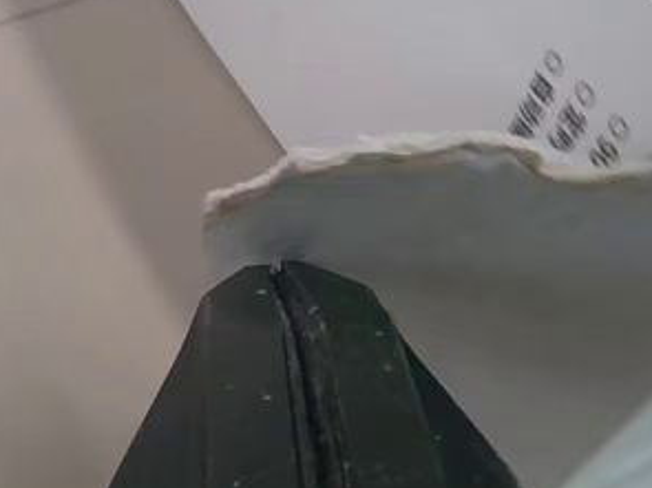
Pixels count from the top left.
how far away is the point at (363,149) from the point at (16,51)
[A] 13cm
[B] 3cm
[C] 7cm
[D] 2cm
[A]
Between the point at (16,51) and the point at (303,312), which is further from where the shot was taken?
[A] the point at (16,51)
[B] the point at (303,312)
[A]
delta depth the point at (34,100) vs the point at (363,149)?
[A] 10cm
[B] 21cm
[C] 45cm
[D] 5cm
[A]
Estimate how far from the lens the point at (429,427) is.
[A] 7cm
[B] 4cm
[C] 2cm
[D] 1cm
[A]
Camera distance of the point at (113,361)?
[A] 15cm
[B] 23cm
[A]
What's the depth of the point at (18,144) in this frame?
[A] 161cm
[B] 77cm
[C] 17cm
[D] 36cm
[C]
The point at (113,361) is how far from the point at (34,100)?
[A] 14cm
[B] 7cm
[B]
